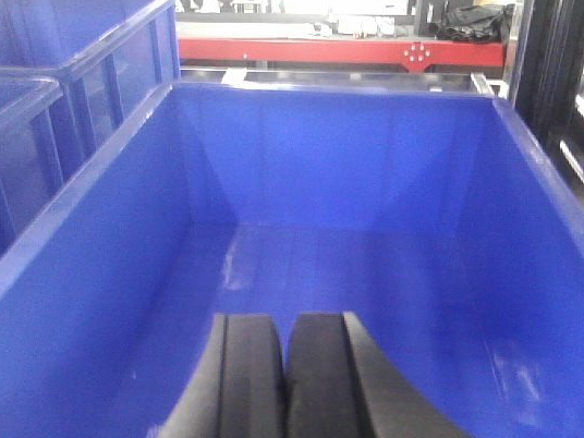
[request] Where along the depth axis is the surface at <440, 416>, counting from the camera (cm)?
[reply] 8.1 cm, roughly.
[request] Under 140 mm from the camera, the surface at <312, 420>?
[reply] Yes
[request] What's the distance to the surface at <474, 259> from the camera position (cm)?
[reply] Its depth is about 54.1 cm.
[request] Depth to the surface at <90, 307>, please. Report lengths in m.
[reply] The camera is 0.387 m from the surface at <90, 307>.
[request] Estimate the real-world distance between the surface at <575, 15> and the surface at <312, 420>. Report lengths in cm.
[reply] Around 87.6 cm.
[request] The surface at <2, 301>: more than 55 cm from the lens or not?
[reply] No
